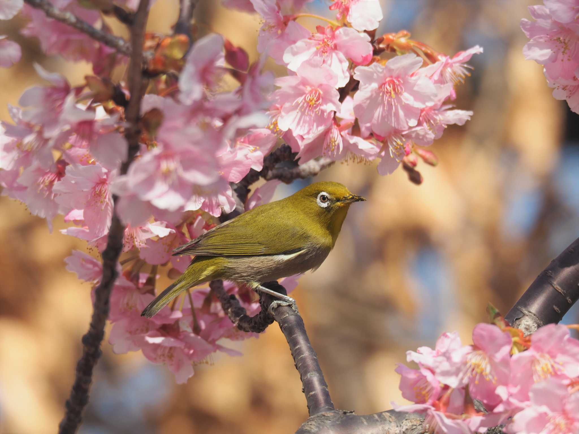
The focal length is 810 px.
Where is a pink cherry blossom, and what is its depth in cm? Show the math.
Location: (170, 175)
Opposite edges: (128, 184), (215, 165)
Apparent size = √((215 − 128)² + (184 − 165)²) = 89 px
Physical size ≈ 3.5 cm
Distance from the camera = focal length × physical size / apparent size = 810 × 3.5 / 89 = 31.9 cm
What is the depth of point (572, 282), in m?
0.452
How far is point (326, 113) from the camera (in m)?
0.444
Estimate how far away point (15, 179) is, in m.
0.433
